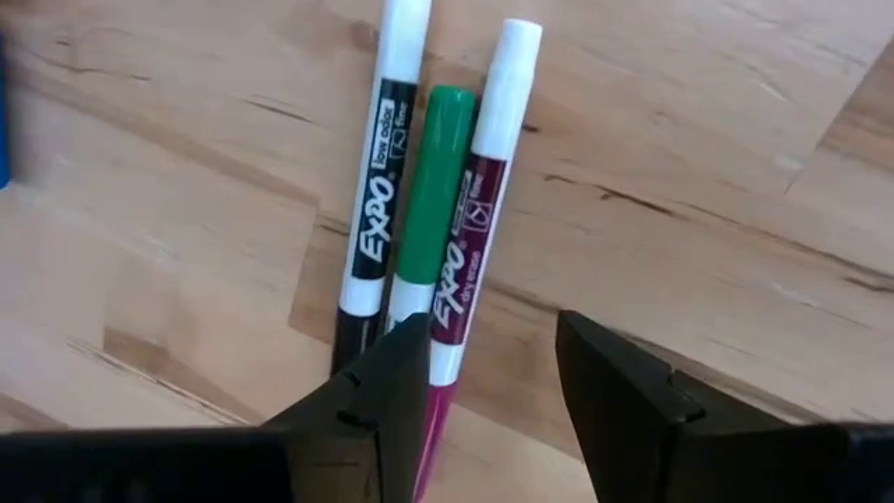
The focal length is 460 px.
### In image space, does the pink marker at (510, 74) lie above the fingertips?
Yes.

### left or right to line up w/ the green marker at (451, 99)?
Left.

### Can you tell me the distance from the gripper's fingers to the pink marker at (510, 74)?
0.06 m.

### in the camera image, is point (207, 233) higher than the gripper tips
Yes.

